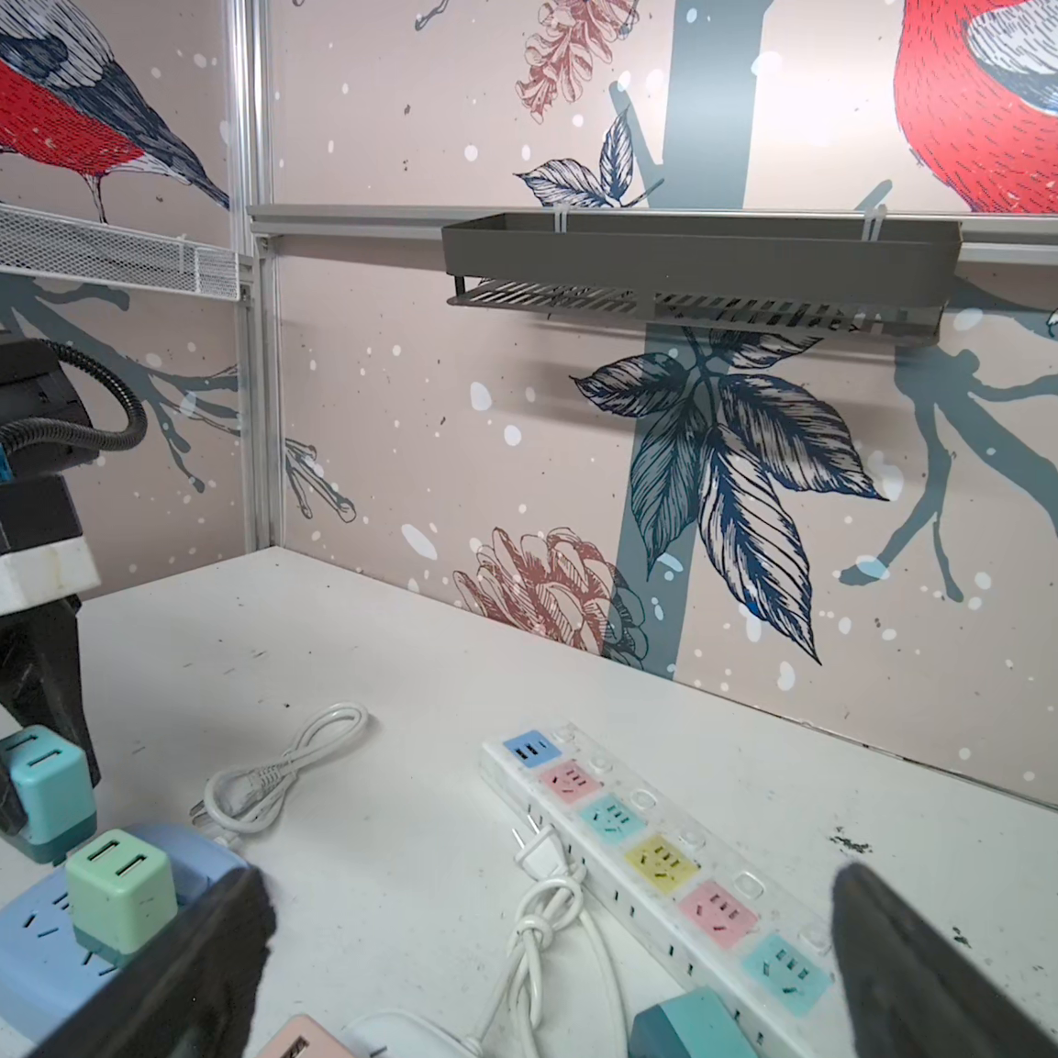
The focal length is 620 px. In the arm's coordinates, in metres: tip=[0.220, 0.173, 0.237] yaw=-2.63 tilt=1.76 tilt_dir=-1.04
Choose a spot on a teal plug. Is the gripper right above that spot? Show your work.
Teal plug: pixel (48, 762)
Where the gripper would land: below the image
Error right in the image ≈ -0.212 m
Error up in the image ≈ 0.165 m
Image right, in the arm's axes = (cos(yaw), sin(yaw)) = (cos(-2.63), sin(-2.63)) = (-0.872, -0.490)
Image up, in the arm's axes = (-sin(yaw), cos(yaw)) = (0.490, -0.872)
Move = error right × image right + error up × image up = -0.212 × (-0.872, -0.490) + 0.165 × (0.490, -0.872) = (0.266, -0.040) m
Target = tip + move = (0.220, 0.173) + (0.266, -0.040) = (0.486, 0.133) m
Distance to move = √(0.266² + (-0.040)²) = 0.269 m
Lined up (within 0.02 m)? 0.269 ≥ 0.02, so no
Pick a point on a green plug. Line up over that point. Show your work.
Green plug: pixel (115, 874)
Where the gripper would land: below the image
Error right in the image ≈ -0.178 m
Error up in the image ≈ 0.151 m
Image right, in the arm's axes = (cos(yaw), sin(yaw)) = (cos(-2.63), sin(-2.63)) = (-0.872, -0.490)
Image up, in the arm's axes = (-sin(yaw), cos(yaw)) = (0.490, -0.872)
Move = error right × image right + error up × image up = -0.178 × (-0.872, -0.490) + 0.151 × (0.490, -0.872) = (0.229, -0.044) m
Target = tip + move = (0.220, 0.173) + (0.229, -0.044) = (0.449, 0.129) m
Distance to move = √(0.229² + (-0.044)²) = 0.233 m
Lined up before moving (within 0.02 m)? 0.233 ≥ 0.02, so no
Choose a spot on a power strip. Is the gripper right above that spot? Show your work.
Power strip: pixel (727, 930)
Where the gripper would land: below the image
Error right in the image ≈ 0.120 m
Error up in the image ≈ 0.191 m
Image right, in the arm's axes = (cos(yaw), sin(yaw)) = (cos(-2.63), sin(-2.63)) = (-0.872, -0.490)
Image up, in the arm's axes = (-sin(yaw), cos(yaw)) = (0.490, -0.872)
Move = error right × image right + error up × image up = 0.120 × (-0.872, -0.490) + 0.191 × (0.490, -0.872) = (-0.011, -0.225) m
Target = tip + move = (0.220, 0.173) + (-0.011, -0.225) = (0.209, -0.052) m
Distance to move = √((-0.011)² + (-0.225)²) = 0.225 m
Lined up (within 0.02 m)? 0.225 ≥ 0.02, so no
